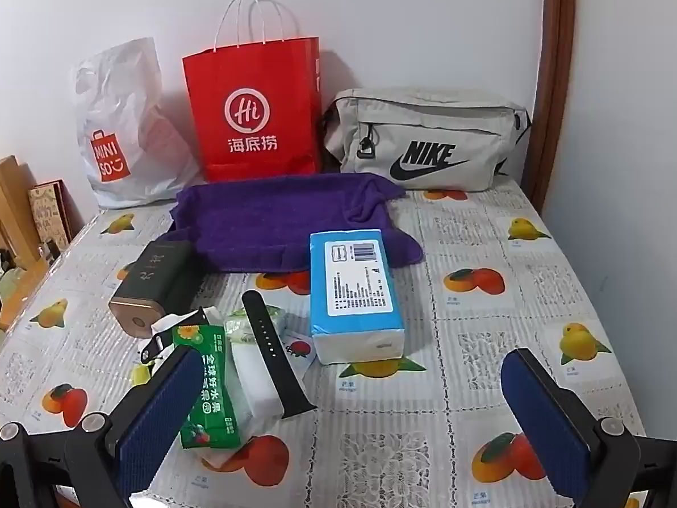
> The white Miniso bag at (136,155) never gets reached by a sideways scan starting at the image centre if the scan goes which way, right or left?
Right.
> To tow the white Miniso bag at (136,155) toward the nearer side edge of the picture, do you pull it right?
No.
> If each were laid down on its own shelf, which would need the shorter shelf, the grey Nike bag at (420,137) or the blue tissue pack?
The blue tissue pack.
